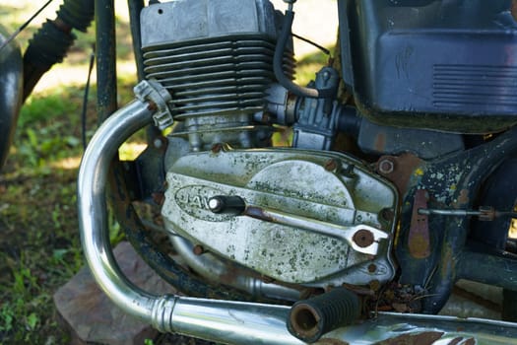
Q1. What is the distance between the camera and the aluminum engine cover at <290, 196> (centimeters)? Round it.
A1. 129

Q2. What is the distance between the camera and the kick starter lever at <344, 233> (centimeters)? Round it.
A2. 123

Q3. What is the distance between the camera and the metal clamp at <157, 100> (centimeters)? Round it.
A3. 135

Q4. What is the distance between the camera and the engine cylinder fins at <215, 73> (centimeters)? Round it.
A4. 131

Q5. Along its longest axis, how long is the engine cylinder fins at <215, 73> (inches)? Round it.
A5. 8

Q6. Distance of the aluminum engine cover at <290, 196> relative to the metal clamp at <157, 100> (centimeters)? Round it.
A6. 25

